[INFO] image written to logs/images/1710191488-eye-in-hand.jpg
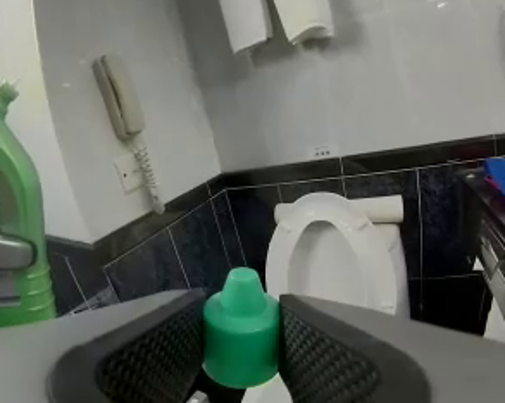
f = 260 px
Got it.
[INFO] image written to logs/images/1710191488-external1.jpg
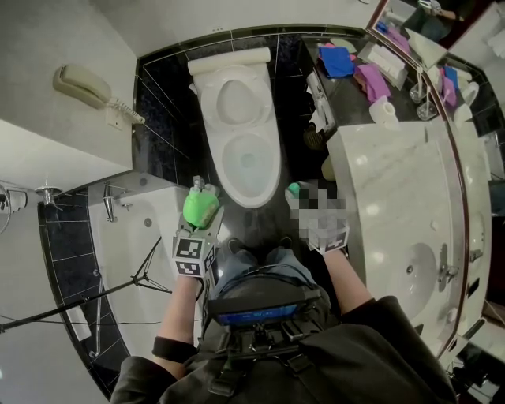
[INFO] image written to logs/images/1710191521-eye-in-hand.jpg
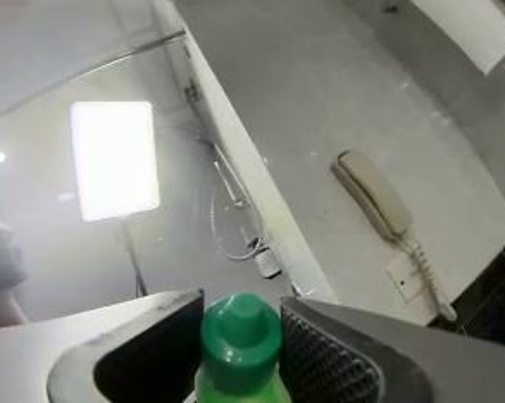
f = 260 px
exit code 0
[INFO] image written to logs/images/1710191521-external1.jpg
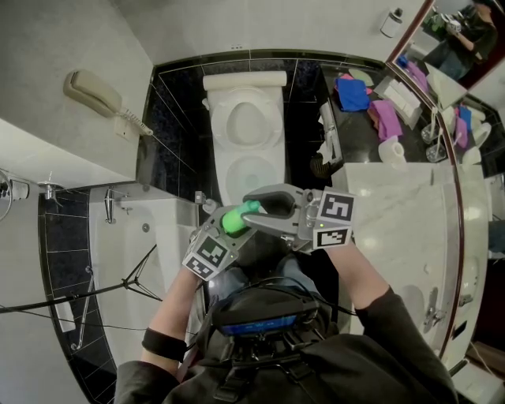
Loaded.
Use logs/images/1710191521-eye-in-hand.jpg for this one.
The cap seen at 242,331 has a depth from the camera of 8 cm.
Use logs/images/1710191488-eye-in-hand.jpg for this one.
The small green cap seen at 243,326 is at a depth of 10 cm.
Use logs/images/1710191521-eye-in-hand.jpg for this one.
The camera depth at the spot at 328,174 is 59 cm.
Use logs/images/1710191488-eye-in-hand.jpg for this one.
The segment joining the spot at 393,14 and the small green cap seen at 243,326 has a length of 84 cm.
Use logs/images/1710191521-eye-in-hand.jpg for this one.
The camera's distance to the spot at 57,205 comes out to 123 cm.
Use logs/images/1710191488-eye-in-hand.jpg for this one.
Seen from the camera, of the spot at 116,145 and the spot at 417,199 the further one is the spot at 417,199.
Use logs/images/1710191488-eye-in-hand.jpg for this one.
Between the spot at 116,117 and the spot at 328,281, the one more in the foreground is the spot at 116,117.
